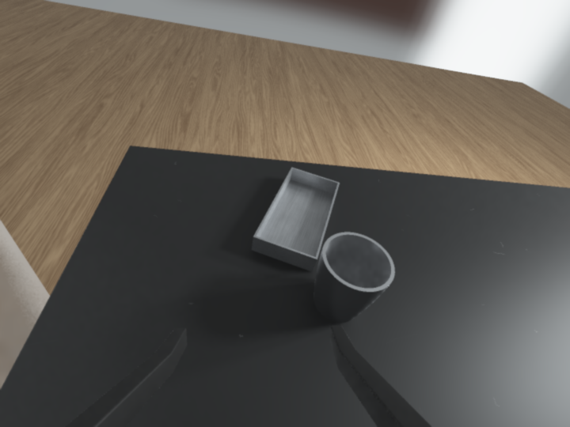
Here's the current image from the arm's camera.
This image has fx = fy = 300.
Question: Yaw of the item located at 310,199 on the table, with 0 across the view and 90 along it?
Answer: 73°.

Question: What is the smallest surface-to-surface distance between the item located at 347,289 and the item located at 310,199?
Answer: 0.5 inches.

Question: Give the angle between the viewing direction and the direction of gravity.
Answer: 48°.

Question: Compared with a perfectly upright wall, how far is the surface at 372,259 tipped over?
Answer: 5°.

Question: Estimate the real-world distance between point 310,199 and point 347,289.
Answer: 7.7 inches.

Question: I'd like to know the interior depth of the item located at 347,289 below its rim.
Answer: 2.4 inches.

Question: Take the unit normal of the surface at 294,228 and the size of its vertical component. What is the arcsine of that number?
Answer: 90°.

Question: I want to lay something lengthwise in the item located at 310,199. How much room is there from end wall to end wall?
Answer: 5.8 inches.

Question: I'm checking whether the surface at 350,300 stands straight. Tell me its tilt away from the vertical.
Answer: 5°.

